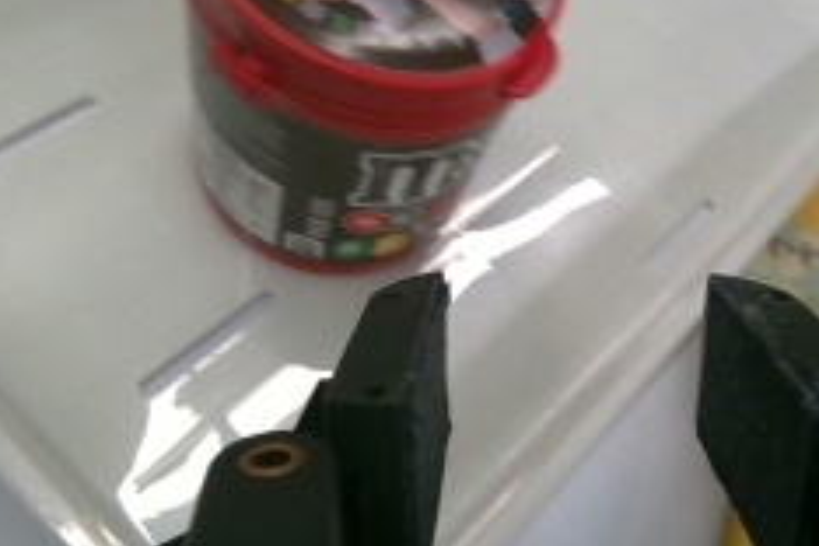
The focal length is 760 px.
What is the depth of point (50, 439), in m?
0.152
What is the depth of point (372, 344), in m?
0.088
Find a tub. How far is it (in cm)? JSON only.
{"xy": [362, 99], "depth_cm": 11.9}
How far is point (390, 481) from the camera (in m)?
0.077
